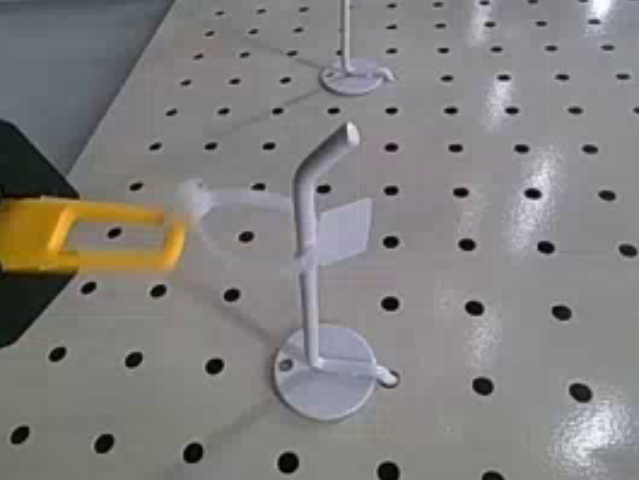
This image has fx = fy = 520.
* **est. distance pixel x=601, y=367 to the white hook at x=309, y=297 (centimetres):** 10.0
